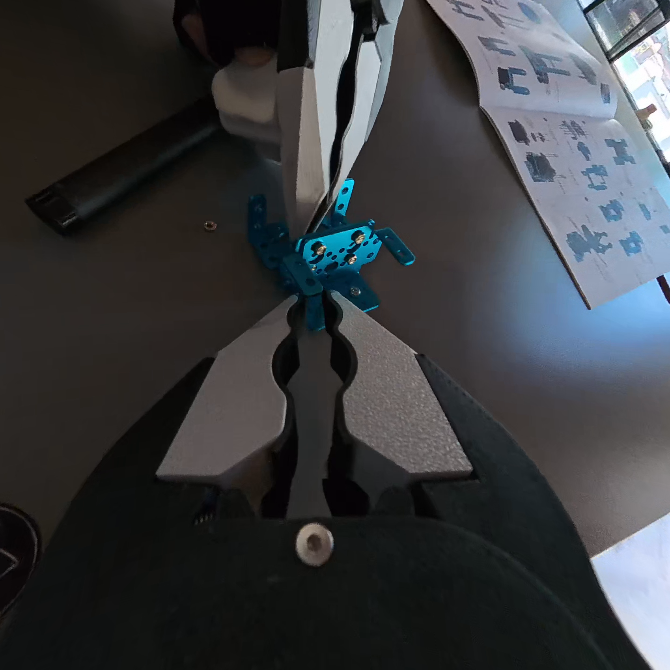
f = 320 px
> I'd like the distance from the camera to the point at (274, 394). Tell me briefly.
About 3.3 inches.
> I'd like the distance from the camera to the point at (94, 277). Tell me briefly.
About 4.9 inches.
> I'd like the distance from the camera to the point at (100, 395). Tell me briefly.
About 4.5 inches.
> I'd like the distance from the camera to the point at (484, 168). Tell me briefly.
About 10.7 inches.
> I'd like the distance from the camera to the point at (293, 184). Tell me briefly.
About 5.1 inches.
> I'd like the distance from the camera to the point at (279, 47). Tell me briefly.
About 4.4 inches.
> Tell me the distance from the viewpoint to the point at (620, 560). Tell me briefly.
I'd say 66.9 inches.
> I'd like to know the distance between the point at (620, 560) and the point at (484, 168). Tell me briefly.
~90.2 inches
